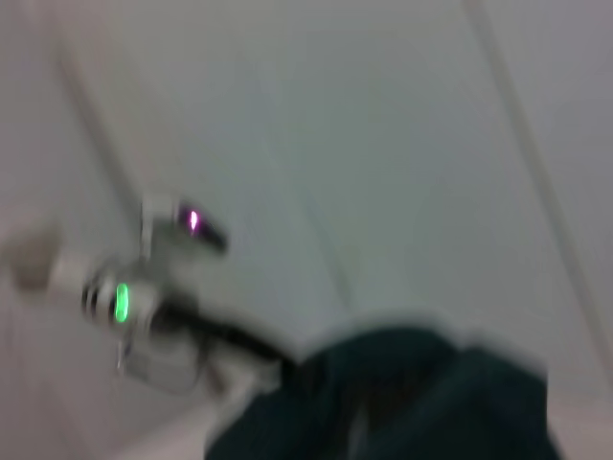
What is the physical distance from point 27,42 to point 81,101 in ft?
0.51

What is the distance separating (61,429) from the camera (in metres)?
1.57

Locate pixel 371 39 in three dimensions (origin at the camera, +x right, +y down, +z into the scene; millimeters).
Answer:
(57, -189, 575)

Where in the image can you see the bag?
(402, 403)

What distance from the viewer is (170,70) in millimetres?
932

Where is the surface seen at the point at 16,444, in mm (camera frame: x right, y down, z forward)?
(-791, 568, 1561)

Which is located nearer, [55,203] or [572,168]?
[572,168]

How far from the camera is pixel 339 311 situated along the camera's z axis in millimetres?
868

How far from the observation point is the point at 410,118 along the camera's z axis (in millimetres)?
573

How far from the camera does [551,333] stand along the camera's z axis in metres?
0.55

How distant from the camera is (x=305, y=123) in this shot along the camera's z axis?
0.72 meters

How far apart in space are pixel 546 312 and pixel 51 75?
1.09 meters

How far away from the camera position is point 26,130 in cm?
120.9

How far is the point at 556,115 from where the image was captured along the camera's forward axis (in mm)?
450

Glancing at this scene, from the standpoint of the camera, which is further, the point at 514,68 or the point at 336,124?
the point at 336,124

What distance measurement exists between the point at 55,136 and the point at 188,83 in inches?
18.43

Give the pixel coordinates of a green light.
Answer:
(121, 302)

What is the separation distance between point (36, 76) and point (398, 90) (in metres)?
0.93

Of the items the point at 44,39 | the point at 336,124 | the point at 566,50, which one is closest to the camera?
the point at 566,50
